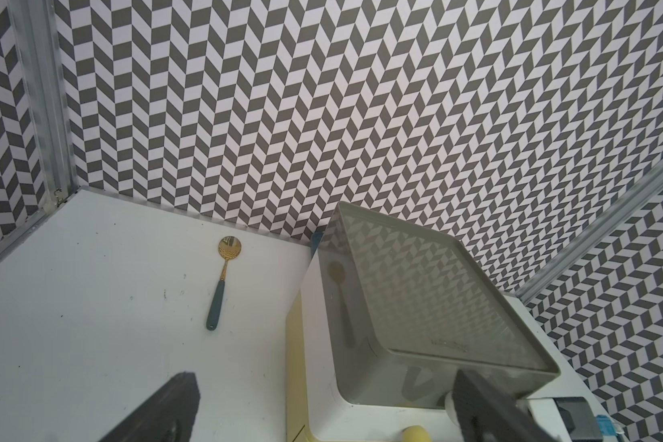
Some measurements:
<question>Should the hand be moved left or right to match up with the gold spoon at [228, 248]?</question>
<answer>Left.</answer>
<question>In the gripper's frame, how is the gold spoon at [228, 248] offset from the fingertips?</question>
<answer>Left by 15.8 centimetres, down by 18.2 centimetres and forward by 37.2 centimetres.</answer>
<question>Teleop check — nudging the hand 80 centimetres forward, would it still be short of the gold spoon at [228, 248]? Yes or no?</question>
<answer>No.</answer>
